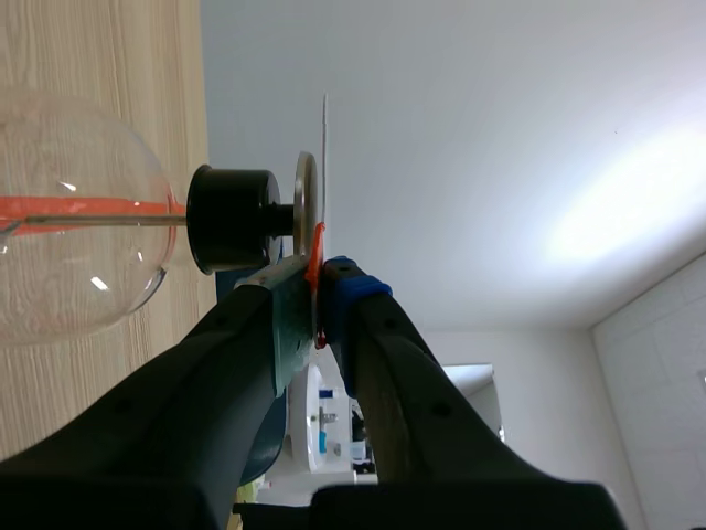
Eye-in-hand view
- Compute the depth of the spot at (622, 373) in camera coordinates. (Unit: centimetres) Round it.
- 252 centimeters.
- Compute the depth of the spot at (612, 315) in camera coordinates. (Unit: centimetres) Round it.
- 259 centimeters.
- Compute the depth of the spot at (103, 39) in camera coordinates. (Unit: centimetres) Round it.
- 30 centimeters.
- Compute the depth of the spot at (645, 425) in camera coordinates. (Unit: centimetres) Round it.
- 234 centimeters.
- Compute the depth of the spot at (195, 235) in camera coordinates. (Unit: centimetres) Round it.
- 14 centimeters.
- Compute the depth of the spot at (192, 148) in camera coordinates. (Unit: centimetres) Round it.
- 48 centimeters.
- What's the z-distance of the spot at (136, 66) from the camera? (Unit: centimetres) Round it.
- 35 centimeters.
